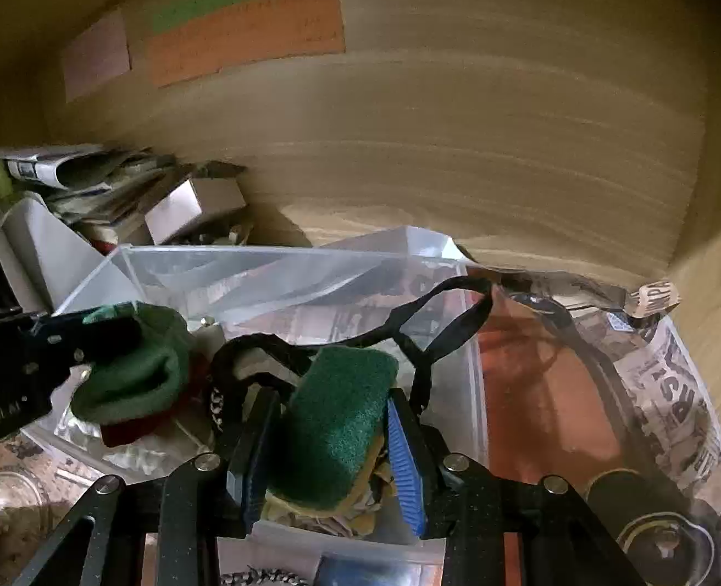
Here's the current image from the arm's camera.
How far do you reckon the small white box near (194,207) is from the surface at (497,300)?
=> 0.273 m
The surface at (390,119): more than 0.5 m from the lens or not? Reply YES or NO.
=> NO
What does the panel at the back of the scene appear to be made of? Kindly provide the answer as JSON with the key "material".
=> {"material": "wood or a wood-grain laminate"}
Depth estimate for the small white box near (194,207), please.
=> 0.254 m
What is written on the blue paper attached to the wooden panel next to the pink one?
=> The large paper beside it is orange, not blue.
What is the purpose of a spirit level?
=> A spirit level shows whether a surface is perfectly horizontal or vertical.
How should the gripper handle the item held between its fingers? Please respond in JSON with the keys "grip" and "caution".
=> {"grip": "Hold it by its opposite sides with light, even pressure.", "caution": "Lift it slowly so that it does not snag on the black strap nearby."}
